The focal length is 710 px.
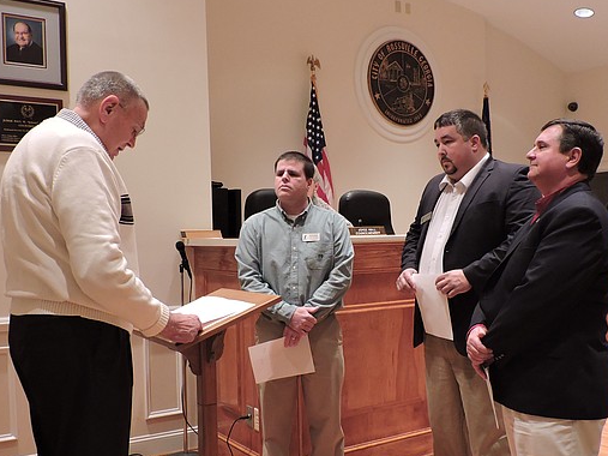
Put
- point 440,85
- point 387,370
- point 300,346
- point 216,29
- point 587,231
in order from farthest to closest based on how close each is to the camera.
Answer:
point 440,85
point 216,29
point 387,370
point 300,346
point 587,231

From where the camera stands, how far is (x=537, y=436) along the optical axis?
1951 millimetres

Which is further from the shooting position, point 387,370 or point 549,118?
point 549,118

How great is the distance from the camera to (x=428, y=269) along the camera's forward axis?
2867 millimetres

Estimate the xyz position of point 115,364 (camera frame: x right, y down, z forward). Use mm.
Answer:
(-537, 390, 2018)

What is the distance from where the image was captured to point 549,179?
2.07m

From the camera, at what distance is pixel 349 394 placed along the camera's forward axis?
3.45 metres

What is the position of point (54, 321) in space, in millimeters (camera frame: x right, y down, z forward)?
(-674, 253, 1925)

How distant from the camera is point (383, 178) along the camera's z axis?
25.6 ft

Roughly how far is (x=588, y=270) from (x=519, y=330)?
0.82ft

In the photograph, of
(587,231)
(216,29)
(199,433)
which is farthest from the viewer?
(216,29)

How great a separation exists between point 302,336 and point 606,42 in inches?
292

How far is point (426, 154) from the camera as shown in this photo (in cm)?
816

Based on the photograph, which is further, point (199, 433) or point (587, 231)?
point (199, 433)

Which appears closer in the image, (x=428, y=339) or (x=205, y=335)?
(x=205, y=335)

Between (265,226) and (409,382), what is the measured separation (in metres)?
1.24

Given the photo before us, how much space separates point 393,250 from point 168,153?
1420 mm

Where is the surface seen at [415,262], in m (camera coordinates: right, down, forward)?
(0.49, 0.15, 3.07)

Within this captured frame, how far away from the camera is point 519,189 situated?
270 cm

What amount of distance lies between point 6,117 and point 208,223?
1.21 metres

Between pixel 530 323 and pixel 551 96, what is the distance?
27.0 ft

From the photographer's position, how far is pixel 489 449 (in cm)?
271

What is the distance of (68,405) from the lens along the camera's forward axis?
1.94 metres
